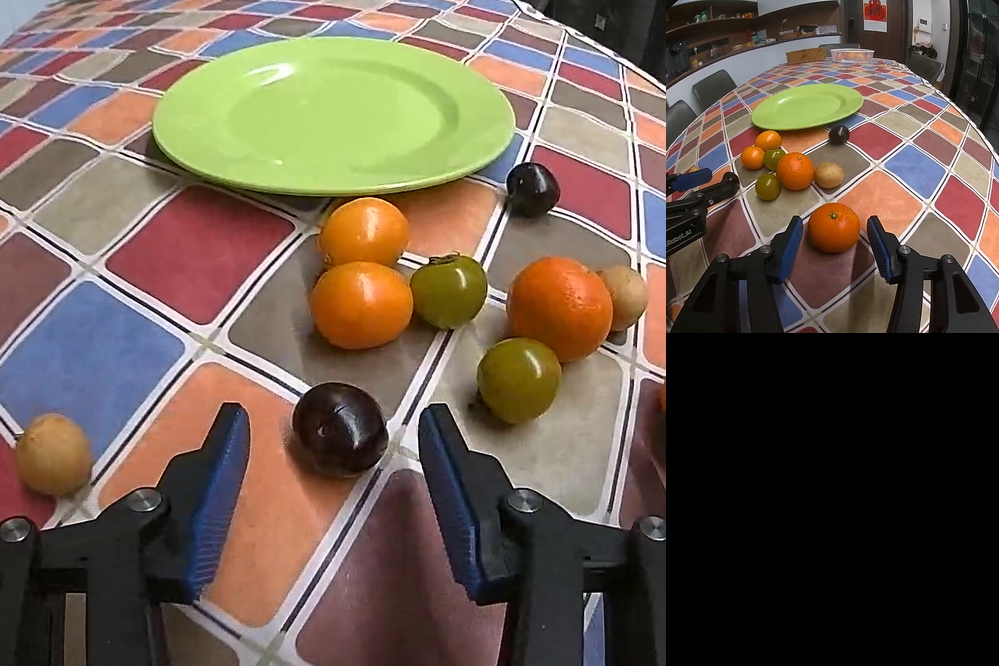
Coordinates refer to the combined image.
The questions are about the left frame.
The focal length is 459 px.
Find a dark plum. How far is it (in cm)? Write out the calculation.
Pixel: (340, 438)
Edges: (290, 430), (387, 430)
Size in the image = 387 − 290 = 97 px
Actual size ≈ 2.8 cm
Depth = focal length × actual size ÷ size in the image = 459 × 2.8 ÷ 97 = 13.2 cm
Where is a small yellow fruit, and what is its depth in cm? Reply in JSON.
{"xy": [55, 453], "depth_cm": 11.3}
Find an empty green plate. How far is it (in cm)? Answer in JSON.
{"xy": [332, 113], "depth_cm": 27.0}
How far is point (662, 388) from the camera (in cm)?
13.7
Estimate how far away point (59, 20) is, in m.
0.602
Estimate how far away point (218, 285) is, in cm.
18.2
